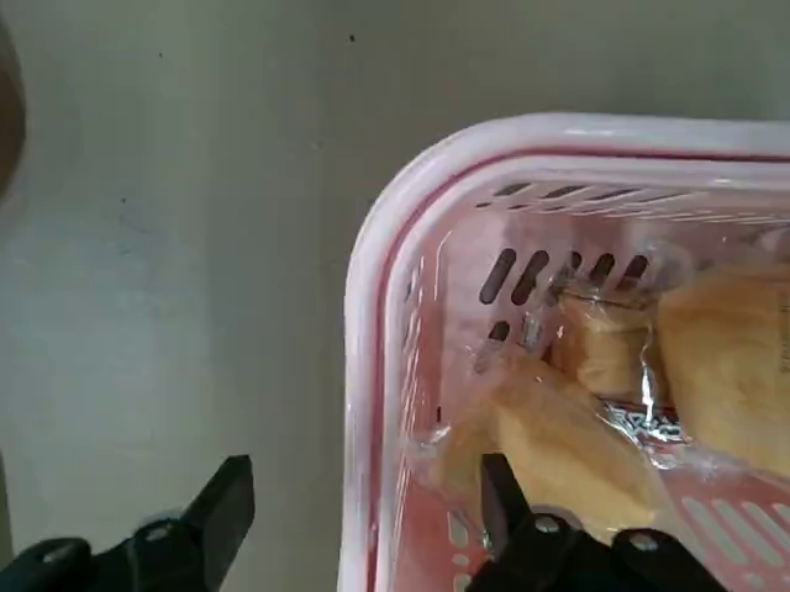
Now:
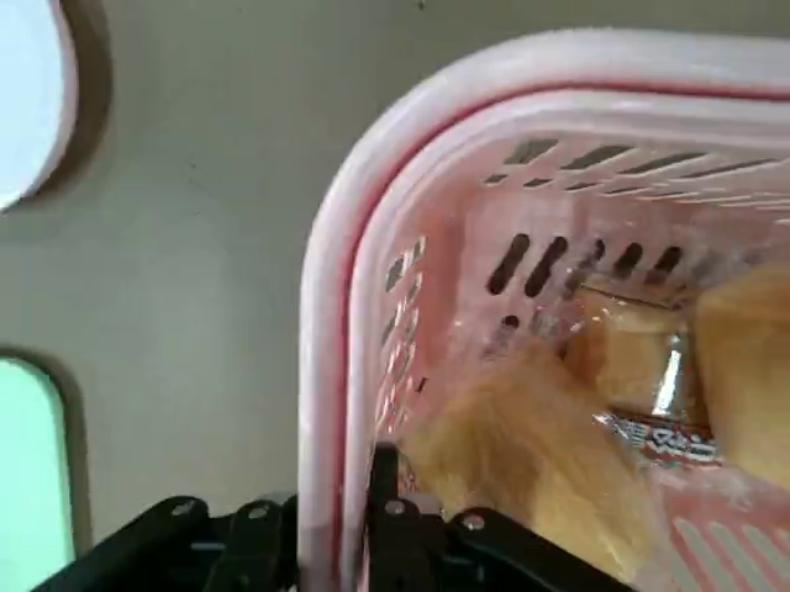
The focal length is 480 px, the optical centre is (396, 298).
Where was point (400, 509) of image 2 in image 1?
on the gripper
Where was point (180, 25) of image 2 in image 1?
[104, 57]
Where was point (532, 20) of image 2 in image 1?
[461, 53]
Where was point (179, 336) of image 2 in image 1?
[119, 382]
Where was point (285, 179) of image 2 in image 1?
[227, 211]
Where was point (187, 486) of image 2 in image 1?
hidden
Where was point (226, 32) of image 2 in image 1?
[155, 65]
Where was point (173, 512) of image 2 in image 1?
on the gripper
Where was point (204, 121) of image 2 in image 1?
[135, 155]
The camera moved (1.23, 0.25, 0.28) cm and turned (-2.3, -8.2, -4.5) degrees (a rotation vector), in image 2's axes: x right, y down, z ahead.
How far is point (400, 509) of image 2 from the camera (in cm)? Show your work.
In image 1: it moves with the camera, so can't triangulate
Depth: about 10.7 cm
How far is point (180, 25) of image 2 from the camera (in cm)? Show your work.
In image 1: (104, 57)
Lens distortion: small
Without the rotation = (104, 57) rotated by (2.3, 8.2, 4.5) degrees = (205, 32)
Shift in x = 205 - 180 = 25 px
Pixels from centre = 205 - 396 = -191 px
Depth = (focal length * move right - pixels from centre * move ahead) / shift = (480 * 1.23 - (-191) * 0.28) / 25 = (590.4 - (-53.48)) / 25 = 643.88 / 25 = 25.8 cm
